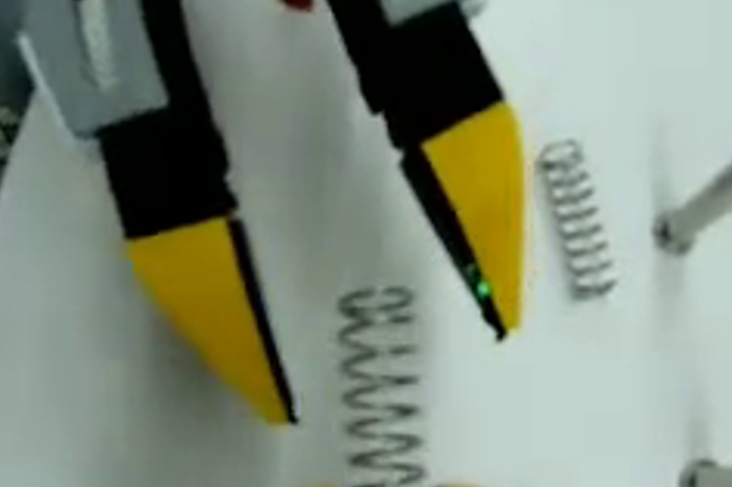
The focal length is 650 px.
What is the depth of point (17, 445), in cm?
17.2
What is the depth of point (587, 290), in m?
0.20
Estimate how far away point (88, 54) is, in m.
0.12
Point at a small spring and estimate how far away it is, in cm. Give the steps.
Position in the image: (562, 162)
Edge pixels: (555, 141), (598, 296)
Size in pixels = sqrt((598 - 555)^2 + (296 - 141)^2) = 161 px
Physical size ≈ 5.4 cm
Depth = focal length * physical size / size in pixels = 650 * 5.4 / 161 = 21.8 cm
